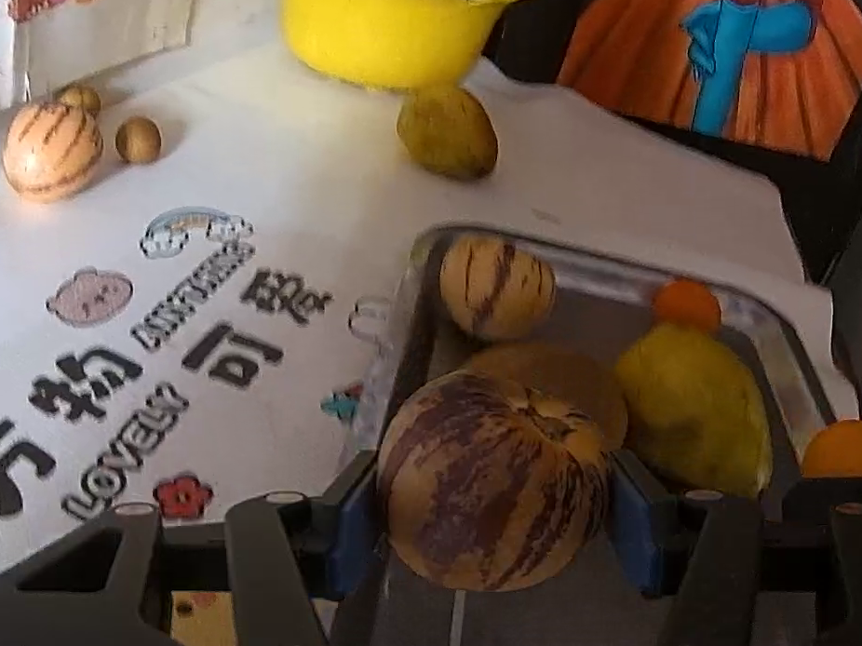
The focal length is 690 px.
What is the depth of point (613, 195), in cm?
47.0
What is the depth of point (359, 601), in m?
0.171
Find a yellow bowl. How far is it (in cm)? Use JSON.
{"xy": [359, 30], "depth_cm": 45.8}
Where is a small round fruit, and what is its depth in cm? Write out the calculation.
Pixel: (448, 135)
Opposite edges: (399, 118), (497, 142)
Size in the image = √((497 − 399)² + (142 − 118)²) = 101 px
True size ≈ 6.2 cm
Depth = focal length × true size ÷ size in the image = 690 × 6.2 ÷ 101 = 42.4 cm
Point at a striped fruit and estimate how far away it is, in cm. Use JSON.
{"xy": [494, 479], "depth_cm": 12.1}
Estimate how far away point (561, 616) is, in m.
0.190
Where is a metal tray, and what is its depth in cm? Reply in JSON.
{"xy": [587, 610], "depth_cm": 19.3}
